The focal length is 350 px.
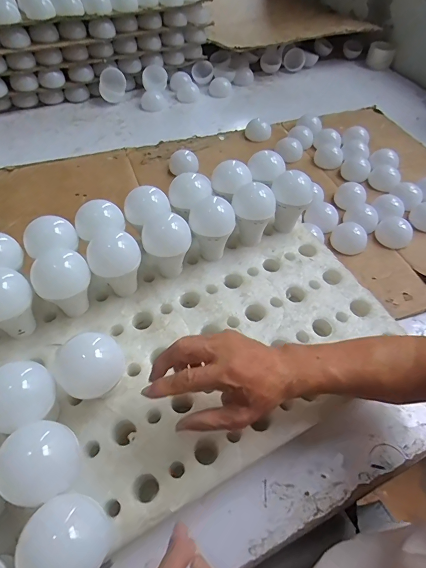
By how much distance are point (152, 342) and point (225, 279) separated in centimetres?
14.6

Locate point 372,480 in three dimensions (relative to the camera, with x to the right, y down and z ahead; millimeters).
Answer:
(198, 243, 442)

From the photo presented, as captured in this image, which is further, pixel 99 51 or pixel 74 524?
pixel 99 51

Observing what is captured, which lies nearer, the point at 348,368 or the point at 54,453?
the point at 54,453

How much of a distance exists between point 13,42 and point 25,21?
5.7 centimetres

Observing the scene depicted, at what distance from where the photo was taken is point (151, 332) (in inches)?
18.60

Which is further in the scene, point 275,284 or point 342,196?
point 342,196

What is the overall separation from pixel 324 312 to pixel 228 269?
0.153m

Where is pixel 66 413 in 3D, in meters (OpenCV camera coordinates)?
(-0.165, 0.146, 0.406)

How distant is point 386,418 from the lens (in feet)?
1.581

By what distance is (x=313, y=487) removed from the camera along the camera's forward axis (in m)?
0.435

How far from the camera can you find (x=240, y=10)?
130.8 centimetres

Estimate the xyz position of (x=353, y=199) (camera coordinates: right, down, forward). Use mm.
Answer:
(290, -174, 718)

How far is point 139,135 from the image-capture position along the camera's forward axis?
2.945ft

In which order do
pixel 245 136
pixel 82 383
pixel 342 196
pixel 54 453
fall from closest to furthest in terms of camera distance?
1. pixel 54 453
2. pixel 82 383
3. pixel 342 196
4. pixel 245 136

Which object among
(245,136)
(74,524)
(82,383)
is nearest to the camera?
(74,524)

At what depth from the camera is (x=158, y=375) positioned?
33.4cm

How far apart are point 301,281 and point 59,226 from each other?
0.348 meters

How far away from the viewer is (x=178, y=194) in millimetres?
522

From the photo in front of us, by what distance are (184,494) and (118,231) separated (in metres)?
0.315

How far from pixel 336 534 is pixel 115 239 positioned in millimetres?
485

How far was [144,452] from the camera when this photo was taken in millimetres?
395

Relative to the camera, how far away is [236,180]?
54.6cm
